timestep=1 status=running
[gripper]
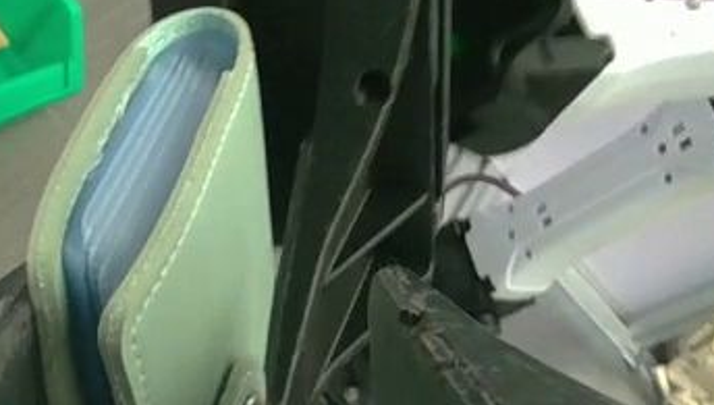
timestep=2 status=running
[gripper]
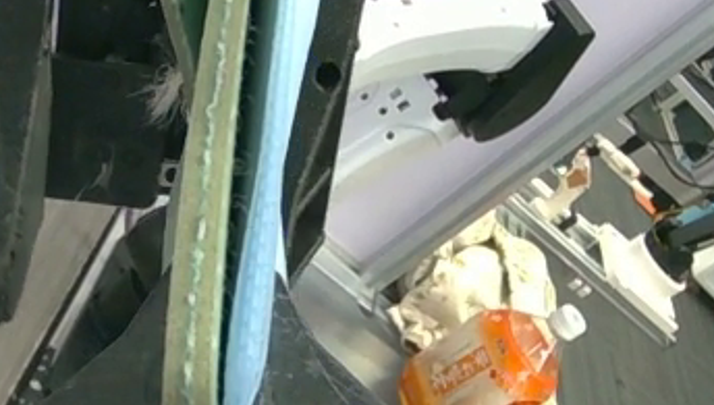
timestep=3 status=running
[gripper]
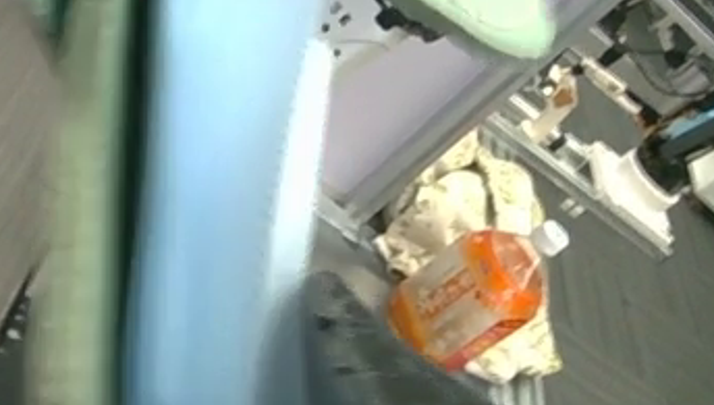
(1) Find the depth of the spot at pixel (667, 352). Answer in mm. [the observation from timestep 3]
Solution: About 3832 millimeters.
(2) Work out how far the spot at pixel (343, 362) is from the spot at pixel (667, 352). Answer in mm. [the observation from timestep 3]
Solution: About 3964 millimeters.
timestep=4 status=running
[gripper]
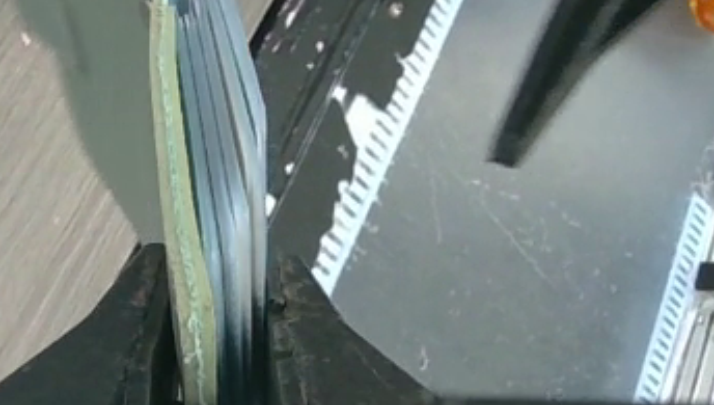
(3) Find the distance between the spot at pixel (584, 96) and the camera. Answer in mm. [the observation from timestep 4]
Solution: About 782 millimeters.
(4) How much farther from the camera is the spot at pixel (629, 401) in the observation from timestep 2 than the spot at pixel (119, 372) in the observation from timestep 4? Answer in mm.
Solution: 3640 millimeters.
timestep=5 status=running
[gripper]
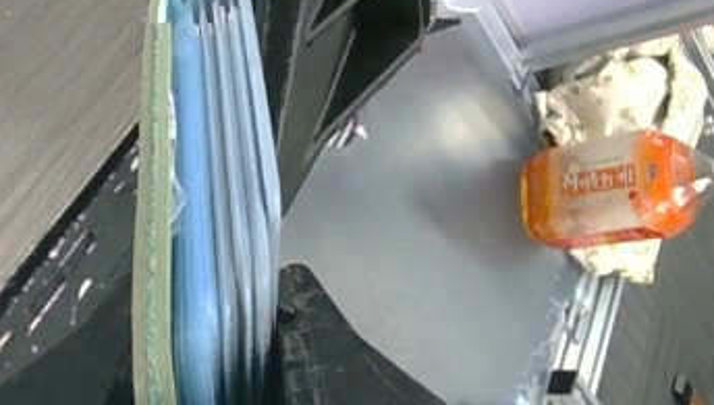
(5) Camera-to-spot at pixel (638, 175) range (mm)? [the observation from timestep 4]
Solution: About 832 millimeters.
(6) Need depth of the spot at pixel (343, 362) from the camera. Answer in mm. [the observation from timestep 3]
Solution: About 107 millimeters.
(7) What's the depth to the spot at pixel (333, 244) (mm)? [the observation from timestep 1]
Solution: About 201 millimeters.
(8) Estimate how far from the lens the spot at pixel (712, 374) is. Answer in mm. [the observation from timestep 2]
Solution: About 4625 millimeters.
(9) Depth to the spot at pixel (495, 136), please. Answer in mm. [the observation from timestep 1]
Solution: About 350 millimeters.
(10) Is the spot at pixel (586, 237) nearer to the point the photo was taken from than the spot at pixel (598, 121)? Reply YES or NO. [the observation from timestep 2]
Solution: NO.
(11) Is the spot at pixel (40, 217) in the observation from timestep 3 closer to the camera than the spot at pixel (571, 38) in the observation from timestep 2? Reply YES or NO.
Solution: NO.
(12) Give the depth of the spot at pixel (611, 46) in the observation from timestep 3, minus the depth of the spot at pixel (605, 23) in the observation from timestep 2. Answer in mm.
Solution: 159 millimeters.
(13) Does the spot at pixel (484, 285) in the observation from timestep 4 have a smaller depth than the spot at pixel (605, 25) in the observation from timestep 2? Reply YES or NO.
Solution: YES.
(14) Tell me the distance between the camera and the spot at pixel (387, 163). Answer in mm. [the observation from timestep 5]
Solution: About 786 millimeters.
